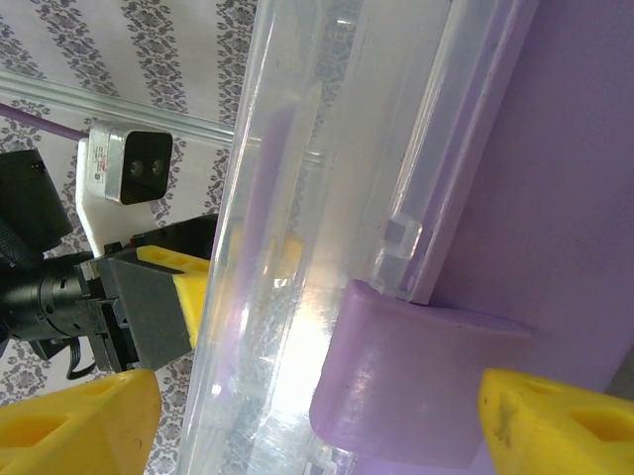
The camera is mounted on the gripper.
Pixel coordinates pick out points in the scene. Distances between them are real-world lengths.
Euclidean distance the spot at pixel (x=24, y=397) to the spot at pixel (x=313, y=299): 30.6 in
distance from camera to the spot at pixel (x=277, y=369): 4.9 in
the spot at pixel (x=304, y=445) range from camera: 5.0 in
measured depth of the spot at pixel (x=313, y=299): 4.7 in
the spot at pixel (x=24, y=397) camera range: 26.0 in
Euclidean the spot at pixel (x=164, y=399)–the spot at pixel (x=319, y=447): 28.2 in
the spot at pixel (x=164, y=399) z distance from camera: 28.9 in
